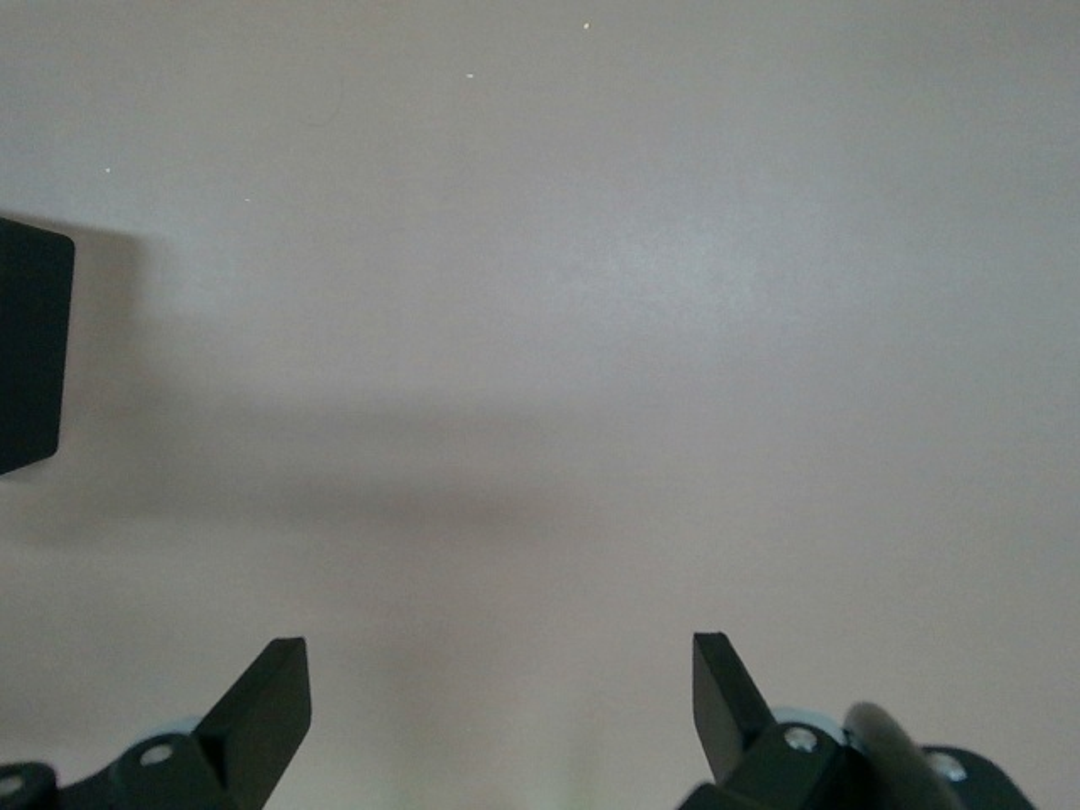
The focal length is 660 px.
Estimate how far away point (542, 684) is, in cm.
66.8
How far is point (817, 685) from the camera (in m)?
0.654
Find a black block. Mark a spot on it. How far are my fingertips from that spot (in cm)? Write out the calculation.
Where the fingertips would meet: pixel (501, 645), depth ≈ 16.4 cm
Black block: pixel (26, 345), depth ≈ 58.6 cm
Ahead = object depth - fingertip depth = 58.6 - 16.4 = 42.2 cm
Right of the fingertips ≈ -45.9 cm
Down from the fingertips ≈ -11.6 cm
Total distance = √(ahead² + right² + down²) = √(42.2² + (-45.9)² + (-11.6)²) = 63.4 cm
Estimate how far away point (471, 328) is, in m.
0.626
